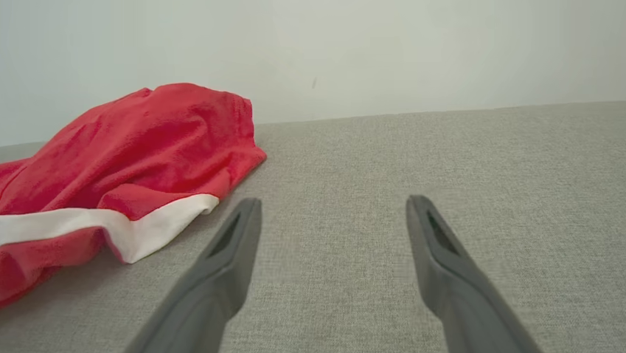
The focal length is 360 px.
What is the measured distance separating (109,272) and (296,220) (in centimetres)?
12.6

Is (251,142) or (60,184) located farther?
(251,142)

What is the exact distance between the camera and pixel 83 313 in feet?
0.736

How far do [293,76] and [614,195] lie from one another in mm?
450

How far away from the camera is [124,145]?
0.271 metres

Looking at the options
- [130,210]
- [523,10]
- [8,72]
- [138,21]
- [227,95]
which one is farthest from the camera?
[8,72]

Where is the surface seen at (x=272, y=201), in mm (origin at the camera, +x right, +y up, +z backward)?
(-31, -19, -284)

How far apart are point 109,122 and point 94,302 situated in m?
0.131

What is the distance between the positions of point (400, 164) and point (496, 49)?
0.321m

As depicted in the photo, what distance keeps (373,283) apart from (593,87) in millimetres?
515

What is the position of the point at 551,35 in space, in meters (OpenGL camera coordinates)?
(0.335, 0.198, -0.473)

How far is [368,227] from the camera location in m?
0.243

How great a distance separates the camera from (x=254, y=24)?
21.41 inches

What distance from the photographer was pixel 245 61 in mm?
575

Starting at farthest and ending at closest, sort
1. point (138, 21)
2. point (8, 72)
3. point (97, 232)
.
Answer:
1. point (8, 72)
2. point (138, 21)
3. point (97, 232)

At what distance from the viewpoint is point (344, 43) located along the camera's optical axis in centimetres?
53.3

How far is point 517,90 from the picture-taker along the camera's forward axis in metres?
0.519

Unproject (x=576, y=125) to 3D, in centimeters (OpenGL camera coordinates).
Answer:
(26.3, 5.1, -33.7)

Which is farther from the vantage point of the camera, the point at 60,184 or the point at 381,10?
the point at 381,10

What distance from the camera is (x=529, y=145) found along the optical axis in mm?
306

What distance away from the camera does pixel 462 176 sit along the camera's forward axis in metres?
0.277

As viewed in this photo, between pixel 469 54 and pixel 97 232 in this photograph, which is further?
pixel 469 54

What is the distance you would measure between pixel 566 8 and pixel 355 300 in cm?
50.6
